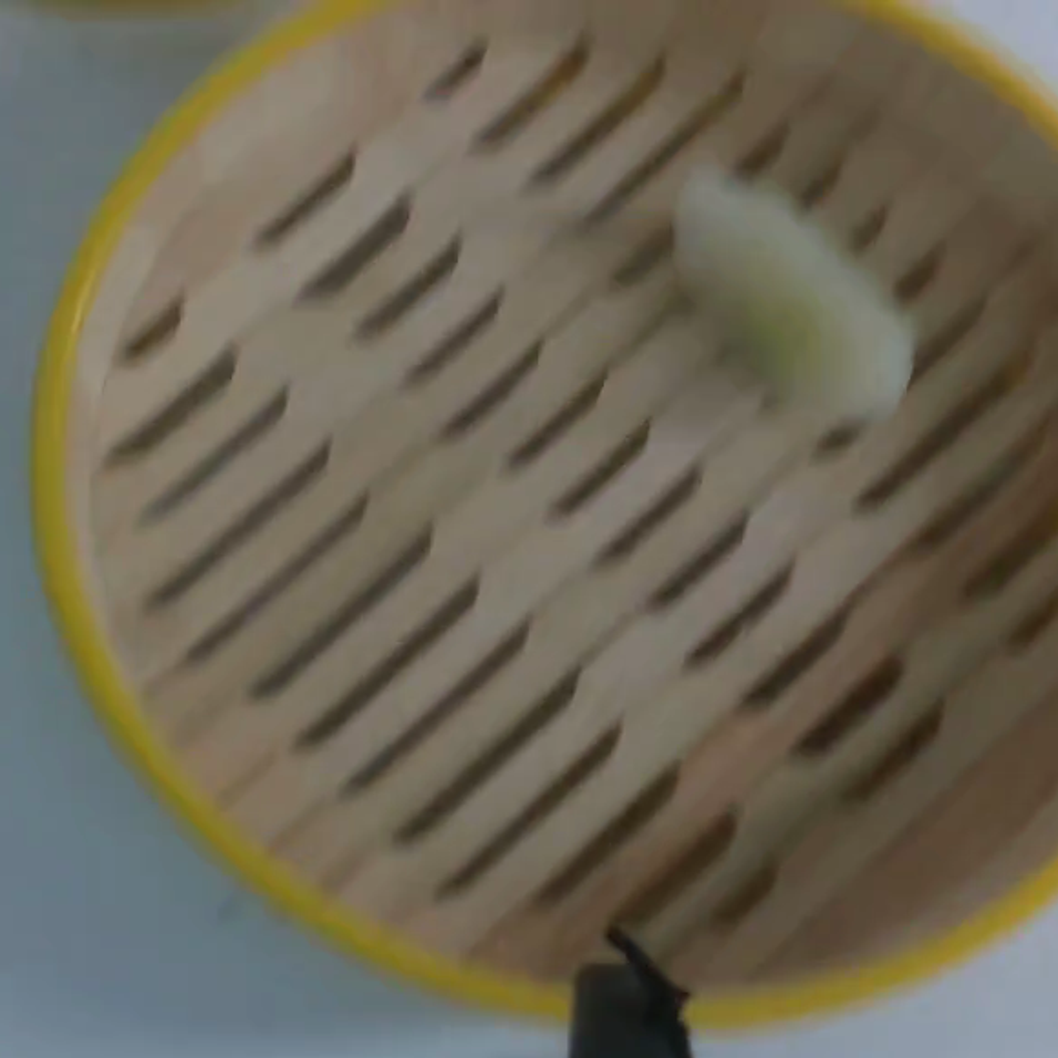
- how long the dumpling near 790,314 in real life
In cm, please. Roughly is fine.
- 6 centimeters
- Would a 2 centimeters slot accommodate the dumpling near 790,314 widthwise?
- no
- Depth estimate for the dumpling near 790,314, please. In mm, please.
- 344 millimeters
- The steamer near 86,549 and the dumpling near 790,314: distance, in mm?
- 153 millimeters
